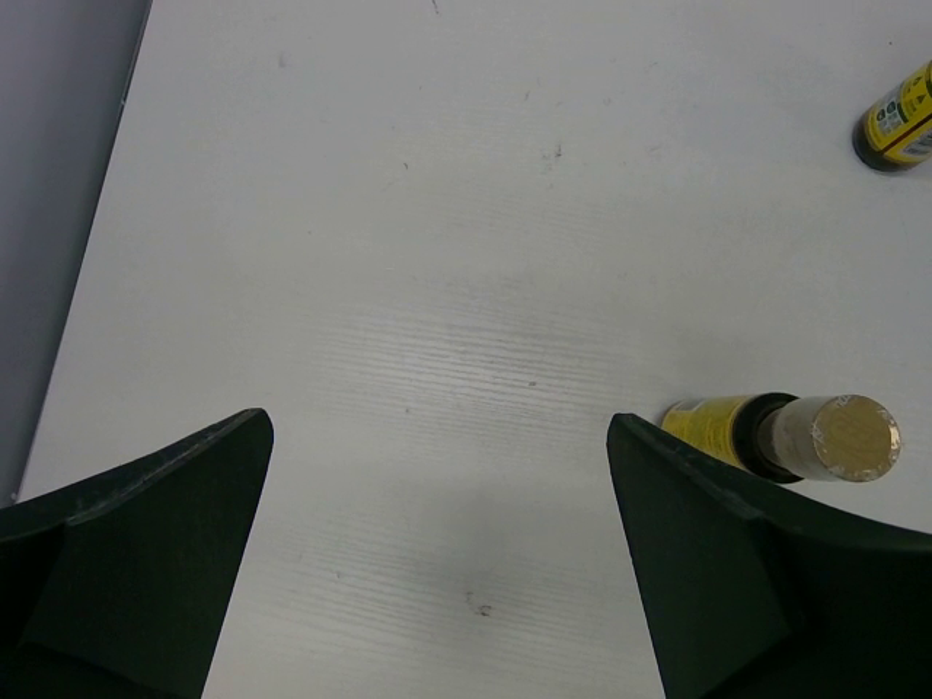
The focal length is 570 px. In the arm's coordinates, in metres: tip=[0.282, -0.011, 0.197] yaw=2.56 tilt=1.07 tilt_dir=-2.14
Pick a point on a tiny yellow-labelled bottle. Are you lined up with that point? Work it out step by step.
Tiny yellow-labelled bottle: pixel (891, 137)
Going straight down, the gripper lands at: (457, 447)
Offset right in the image ≈ 0.245 m
Offset up in the image ≈ 0.170 m
Image right, in the arm's axes = (cos(yaw), sin(yaw)) = (cos(2.56), sin(2.56)) = (-0.836, 0.549)
Image up, in the arm's axes = (-sin(yaw), cos(yaw)) = (-0.549, -0.836)
Move = offset right × image right + offset up × image up = 0.245 × (-0.836, 0.549) + 0.170 × (-0.549, -0.836) = (-0.298, -0.008) m
Target = tip + move = (0.282, -0.011) + (-0.298, -0.008) = (-0.016, -0.019) m
Distance to move = √((-0.298)² + (-0.008)²) = 0.298 m
Lined up (within 0.02 m)? 0.298 ≥ 0.02, so no
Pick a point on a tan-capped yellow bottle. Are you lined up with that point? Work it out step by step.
Tan-capped yellow bottle: pixel (784, 437)
Going straight down, the gripper lands at: (457, 447)
Offset right in the image ≈ 0.115 m
Offset up in the image ≈ -0.001 m
Image right, in the arm's axes = (cos(yaw), sin(yaw)) = (cos(2.56), sin(2.56)) = (-0.836, 0.549)
Image up, in the arm's axes = (-sin(yaw), cos(yaw)) = (-0.549, -0.836)
Move = offset right × image right + offset up × image up = 0.115 × (-0.836, 0.549) + (-0.001) × (-0.549, -0.836) = (-0.096, 0.064) m
Target = tip + move = (0.282, -0.011) + (-0.096, 0.064) = (0.186, 0.053) m
Distance to move = √((-0.096)² + 0.064²) = 0.115 m
Lined up (within 0.02 m)? 0.115 ≥ 0.02, so no
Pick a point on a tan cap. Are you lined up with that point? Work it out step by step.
Tan cap: pixel (830, 437)
Going straight down, the gripper lands at: (457, 447)
Offset right in the image ≈ 0.121 m
Offset up in the image ≈ -0.002 m
Image right, in the arm's axes = (cos(yaw), sin(yaw)) = (cos(2.56), sin(2.56)) = (-0.836, 0.549)
Image up, in the arm's axes = (-sin(yaw), cos(yaw)) = (-0.549, -0.836)
Move = offset right × image right + offset up × image up = 0.121 × (-0.836, 0.549) + (-0.002) × (-0.549, -0.836) = (-0.100, 0.068) m
Target = tip + move = (0.282, -0.011) + (-0.100, 0.068) = (0.182, 0.057) m
Distance to move = √((-0.100)² + 0.068²) = 0.121 m
Lined up (within 0.02 m)? 0.121 ≥ 0.02, so no
